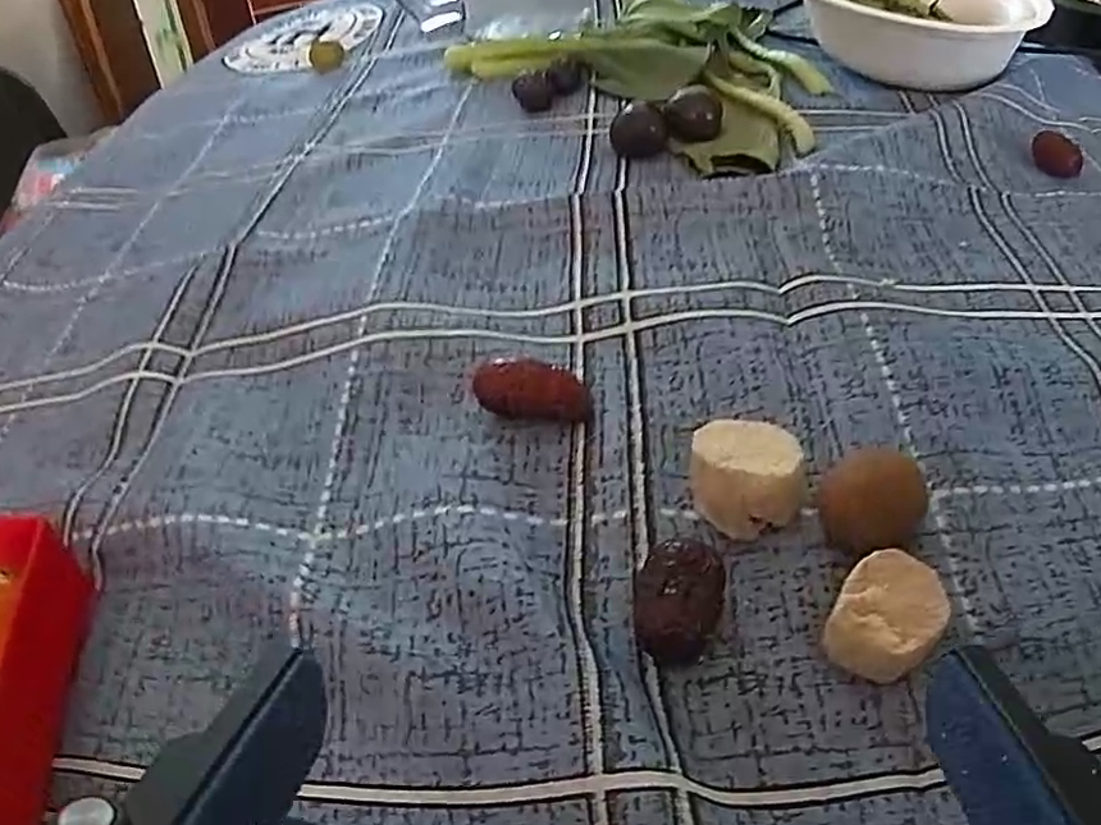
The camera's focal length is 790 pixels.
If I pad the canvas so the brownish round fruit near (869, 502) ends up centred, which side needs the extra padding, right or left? right
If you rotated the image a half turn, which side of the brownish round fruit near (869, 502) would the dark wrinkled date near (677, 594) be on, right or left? right
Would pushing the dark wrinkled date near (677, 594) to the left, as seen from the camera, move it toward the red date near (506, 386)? yes
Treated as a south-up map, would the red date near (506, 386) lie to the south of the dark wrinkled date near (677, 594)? yes
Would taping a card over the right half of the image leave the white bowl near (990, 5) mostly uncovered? no
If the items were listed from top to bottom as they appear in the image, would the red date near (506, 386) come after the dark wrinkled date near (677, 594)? no
